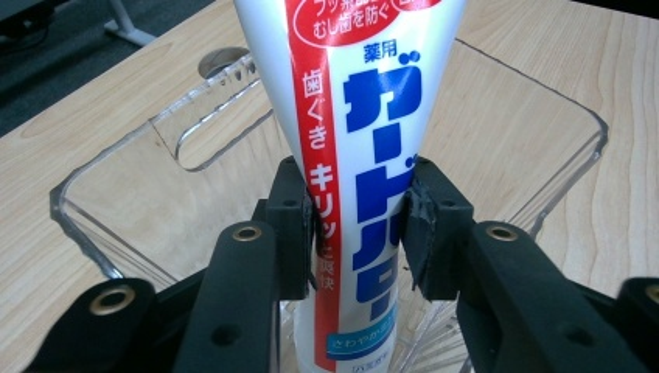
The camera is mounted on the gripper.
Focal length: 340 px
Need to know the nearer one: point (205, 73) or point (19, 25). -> point (205, 73)
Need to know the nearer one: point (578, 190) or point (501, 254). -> point (501, 254)
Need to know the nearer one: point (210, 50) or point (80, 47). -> point (210, 50)
